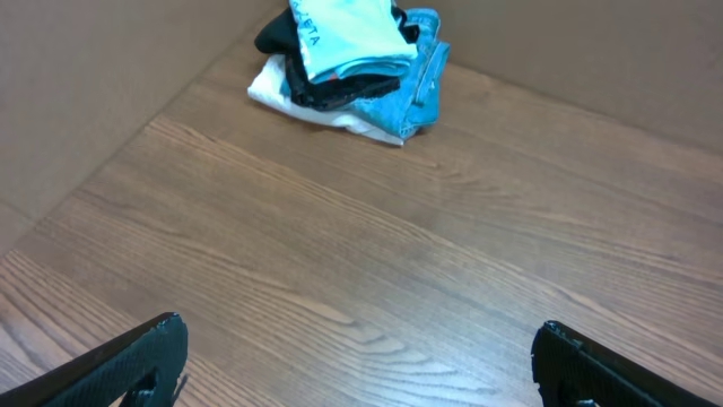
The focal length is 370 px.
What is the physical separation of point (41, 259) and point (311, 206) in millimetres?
365

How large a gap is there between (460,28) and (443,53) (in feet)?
0.231

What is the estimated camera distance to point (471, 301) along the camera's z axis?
481mm

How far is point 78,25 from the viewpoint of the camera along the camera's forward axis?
0.464 metres

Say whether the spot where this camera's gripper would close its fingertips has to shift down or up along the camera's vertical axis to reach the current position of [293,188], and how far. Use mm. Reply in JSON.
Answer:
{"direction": "up", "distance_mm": 58}

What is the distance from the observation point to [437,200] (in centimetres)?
56.0

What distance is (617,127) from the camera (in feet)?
2.162

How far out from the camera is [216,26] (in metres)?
0.676

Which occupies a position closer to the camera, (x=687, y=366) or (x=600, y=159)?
(x=687, y=366)

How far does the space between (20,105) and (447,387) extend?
0.613 m

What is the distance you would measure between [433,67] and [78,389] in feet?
2.125

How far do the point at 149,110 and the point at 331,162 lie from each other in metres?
0.321

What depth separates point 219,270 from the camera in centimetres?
48.9

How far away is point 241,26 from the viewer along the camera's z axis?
735 millimetres

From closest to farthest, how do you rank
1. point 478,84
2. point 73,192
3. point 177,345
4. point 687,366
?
point 177,345 → point 687,366 → point 73,192 → point 478,84

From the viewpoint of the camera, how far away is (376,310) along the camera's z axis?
0.470 m

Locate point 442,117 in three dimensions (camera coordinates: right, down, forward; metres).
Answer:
(0.141, -0.155, 0.652)

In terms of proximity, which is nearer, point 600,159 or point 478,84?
point 600,159

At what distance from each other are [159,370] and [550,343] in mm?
92

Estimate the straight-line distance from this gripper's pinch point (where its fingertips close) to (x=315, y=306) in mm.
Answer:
391

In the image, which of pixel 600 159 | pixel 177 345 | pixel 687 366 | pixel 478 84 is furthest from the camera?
pixel 478 84

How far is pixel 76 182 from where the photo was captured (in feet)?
1.773

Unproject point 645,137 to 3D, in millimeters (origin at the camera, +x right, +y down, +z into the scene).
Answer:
(506, -120, 649)

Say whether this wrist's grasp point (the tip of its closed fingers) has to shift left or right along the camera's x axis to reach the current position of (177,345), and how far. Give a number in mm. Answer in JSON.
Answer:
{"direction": "left", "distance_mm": 46}

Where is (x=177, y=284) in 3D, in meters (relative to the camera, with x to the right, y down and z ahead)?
(-0.241, 0.104, 0.476)

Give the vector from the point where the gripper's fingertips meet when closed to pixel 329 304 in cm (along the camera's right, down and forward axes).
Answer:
(-4.2, 9.5, 37.6)

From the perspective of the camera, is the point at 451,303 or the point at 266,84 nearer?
the point at 451,303
